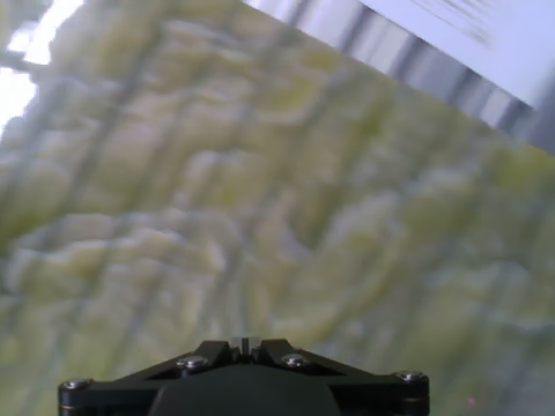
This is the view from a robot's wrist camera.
### What depth does the camera see pixel (192, 213) at? I need it in metres. Reply in plain English.
The camera is 0.341 meters from pixel (192, 213).

### Tell me how far into the scene pixel (525, 246) sits, measured from the camera. I need it in metres. Reply in plain English.
The camera is 0.343 meters from pixel (525, 246).

### Q: distance between pixel (244, 149) and pixel (133, 79)? I need it in metres. Reply in plain English.
It comes to 0.086 meters.

### What's the straight distance from pixel (103, 104) over to pixel (525, 246)? I need it in metres. Reply in plain English.
Best guess: 0.288 meters.

### Depth estimate for pixel (89, 177), please. I need it in metres. Reply in plain English.
0.340 meters.

### depth from camera for pixel (133, 79)
I need it in metres. Reply in plain English.
The depth is 0.338 meters.

